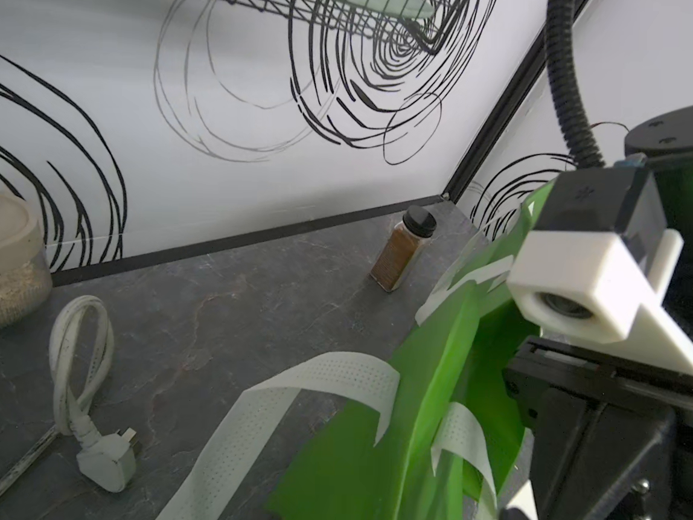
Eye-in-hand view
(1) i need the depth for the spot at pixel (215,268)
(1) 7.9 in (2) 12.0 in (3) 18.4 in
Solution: 3
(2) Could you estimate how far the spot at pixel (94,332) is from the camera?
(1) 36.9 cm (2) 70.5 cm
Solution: 1
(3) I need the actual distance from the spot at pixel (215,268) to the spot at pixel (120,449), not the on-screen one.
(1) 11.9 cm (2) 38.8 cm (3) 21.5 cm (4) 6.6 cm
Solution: 3
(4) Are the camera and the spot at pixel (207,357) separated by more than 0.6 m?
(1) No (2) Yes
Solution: 1
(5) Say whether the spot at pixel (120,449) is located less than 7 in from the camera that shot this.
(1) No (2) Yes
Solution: 1
